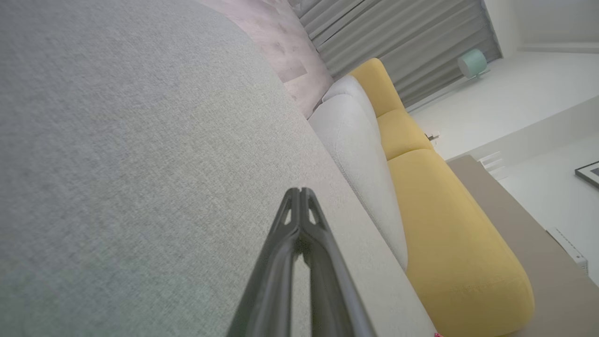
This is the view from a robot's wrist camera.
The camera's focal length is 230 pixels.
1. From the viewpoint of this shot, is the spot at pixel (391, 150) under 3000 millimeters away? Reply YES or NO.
YES
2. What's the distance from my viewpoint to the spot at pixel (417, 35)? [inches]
116.6 inches from the camera.
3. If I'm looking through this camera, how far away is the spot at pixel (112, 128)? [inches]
About 5.4 inches from the camera.
